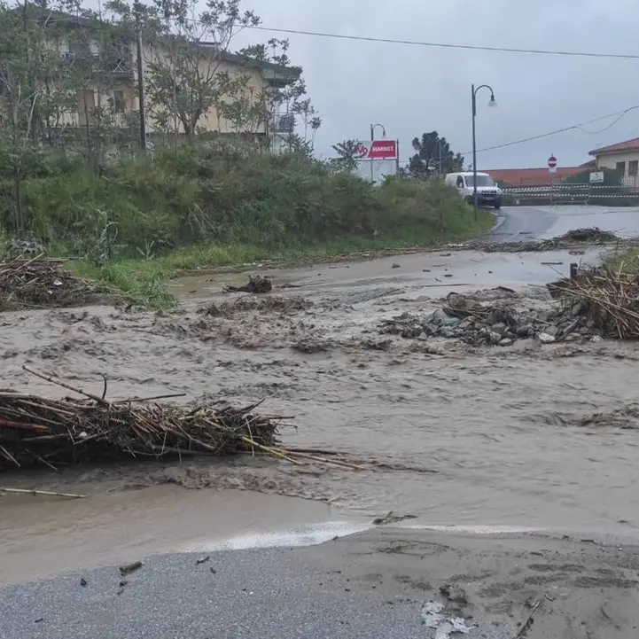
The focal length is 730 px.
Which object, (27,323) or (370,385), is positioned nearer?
(370,385)

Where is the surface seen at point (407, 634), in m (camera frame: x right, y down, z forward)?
(0.38, 1.36, 3.18)

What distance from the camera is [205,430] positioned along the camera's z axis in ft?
17.3

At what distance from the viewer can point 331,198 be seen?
2706 cm

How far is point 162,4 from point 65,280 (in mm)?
17671

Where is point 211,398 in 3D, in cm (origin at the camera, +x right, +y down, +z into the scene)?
(-107, 78, 727)

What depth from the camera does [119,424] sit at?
16.5 feet

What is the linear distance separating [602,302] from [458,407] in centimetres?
403

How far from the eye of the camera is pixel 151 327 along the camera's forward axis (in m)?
10.2

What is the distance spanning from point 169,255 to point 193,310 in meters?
10.1

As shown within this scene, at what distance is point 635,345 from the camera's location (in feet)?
31.0

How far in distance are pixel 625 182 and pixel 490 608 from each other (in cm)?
5579

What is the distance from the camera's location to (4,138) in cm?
2238

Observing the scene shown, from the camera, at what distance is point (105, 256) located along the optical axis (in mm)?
17750

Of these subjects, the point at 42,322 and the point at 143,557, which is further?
the point at 42,322

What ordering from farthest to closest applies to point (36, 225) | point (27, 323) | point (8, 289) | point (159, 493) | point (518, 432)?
point (36, 225) → point (8, 289) → point (27, 323) → point (518, 432) → point (159, 493)

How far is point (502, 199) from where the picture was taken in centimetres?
4522

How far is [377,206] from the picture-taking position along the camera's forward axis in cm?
2817

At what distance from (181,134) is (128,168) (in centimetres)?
699

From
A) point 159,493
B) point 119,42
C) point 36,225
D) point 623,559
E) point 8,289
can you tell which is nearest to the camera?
point 623,559

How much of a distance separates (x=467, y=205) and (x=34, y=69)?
1938 centimetres

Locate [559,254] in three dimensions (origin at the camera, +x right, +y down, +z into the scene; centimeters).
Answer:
(718, -193, 2194)

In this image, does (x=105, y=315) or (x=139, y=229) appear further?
(x=139, y=229)
